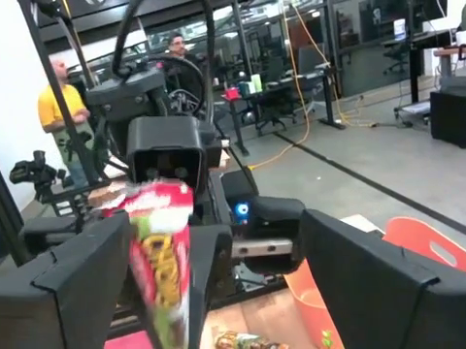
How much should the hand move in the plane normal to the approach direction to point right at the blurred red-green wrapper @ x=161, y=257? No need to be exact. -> You'd move 2 cm to the left and 2 cm down.
